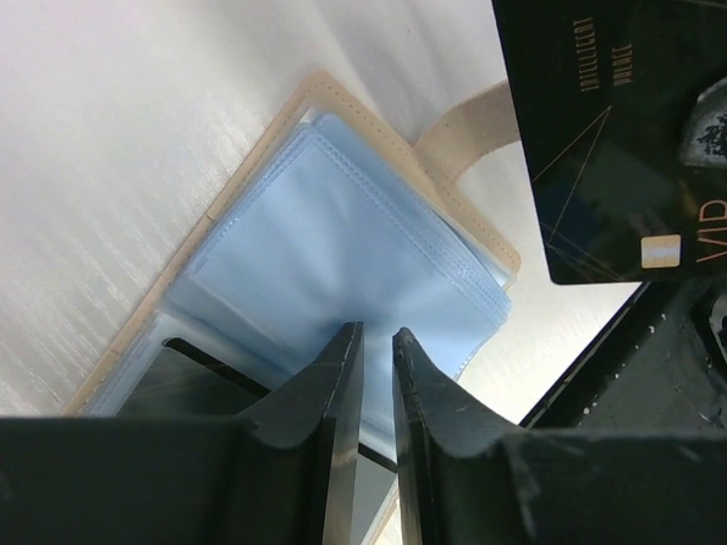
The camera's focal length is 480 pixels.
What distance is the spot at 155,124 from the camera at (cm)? around 12.9cm
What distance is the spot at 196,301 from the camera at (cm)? around 12.9cm
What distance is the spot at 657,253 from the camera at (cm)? around 11.8cm
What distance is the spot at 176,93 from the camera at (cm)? around 13.1cm
